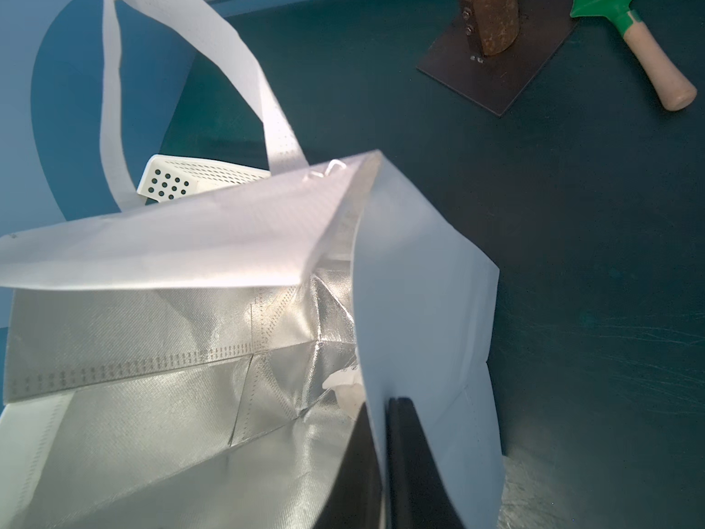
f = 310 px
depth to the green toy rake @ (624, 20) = 11 inches.
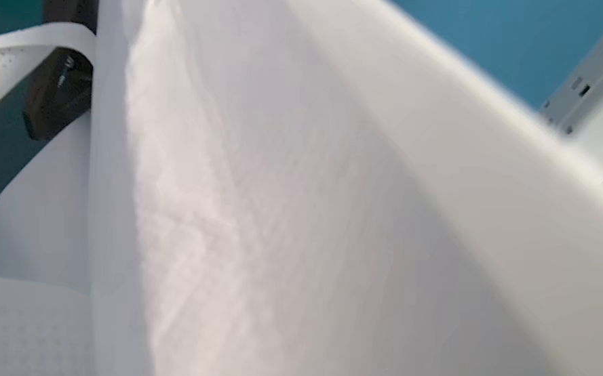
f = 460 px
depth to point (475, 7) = 26 inches.
